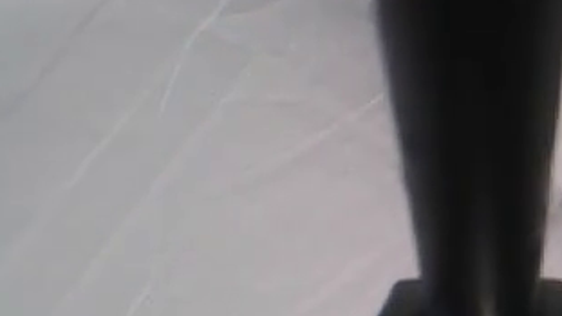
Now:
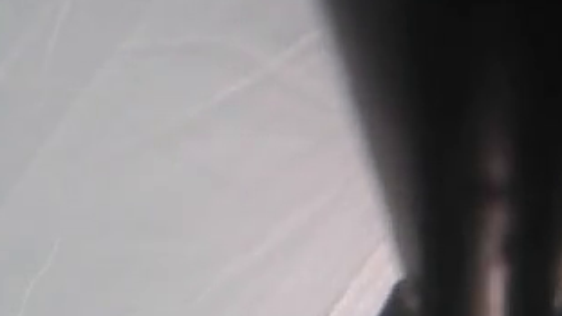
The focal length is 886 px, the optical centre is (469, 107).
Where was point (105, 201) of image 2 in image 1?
[201, 234]
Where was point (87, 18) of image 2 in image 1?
[197, 76]
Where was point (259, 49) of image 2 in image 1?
[336, 106]
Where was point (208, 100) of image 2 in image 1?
[291, 149]
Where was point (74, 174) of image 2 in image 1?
[178, 209]
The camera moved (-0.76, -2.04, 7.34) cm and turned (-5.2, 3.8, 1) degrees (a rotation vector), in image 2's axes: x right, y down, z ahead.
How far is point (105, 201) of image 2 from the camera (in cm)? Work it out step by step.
Same point in image 1: (201, 234)
Lens distortion: small
Without the rotation = (201, 234) rotated by (5.2, -3.8, -1) degrees = (140, 160)
Parallax in y = 160 - 201 = -41 px
Pixels from centre = 160 - 107 = 53 px
Depth = (focal length × move down - pixels from centre × move ahead) / parallax = (886 × (-2.04) - 53 × 7.34) / (-41) = (-1807.44 - 389.02) / (-41) = -2196.46 / (-41) = 53.6 cm
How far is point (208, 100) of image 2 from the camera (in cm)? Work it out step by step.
Same point in image 1: (291, 149)
Lens distortion: small
Without the rotation = (291, 149) rotated by (5.2, -3.8, -1) degrees = (229, 72)
Parallax in y = 72 - 100 = -28 px
Pixels from centre = 72 - 107 = -35 px
Depth = (focal length × move down - pixels from centre × move ahead) / parallax = (886 × (-2.04) - (-35) × 7.34) / (-28) = (-1807.44 - (-256.9)) / (-28) = -1550.54 / (-28) = 55.4 cm
